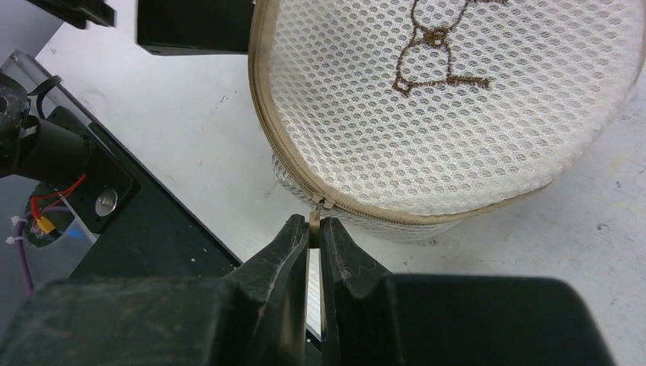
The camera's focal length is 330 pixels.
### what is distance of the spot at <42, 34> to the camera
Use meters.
0.523 meters

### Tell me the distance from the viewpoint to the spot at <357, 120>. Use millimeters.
158 millimeters

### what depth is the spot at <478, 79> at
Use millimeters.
150 millimeters

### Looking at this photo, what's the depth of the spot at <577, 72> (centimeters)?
13.9 centimeters

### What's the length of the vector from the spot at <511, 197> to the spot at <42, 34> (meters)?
0.696 meters

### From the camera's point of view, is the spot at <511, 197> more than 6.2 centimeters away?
yes

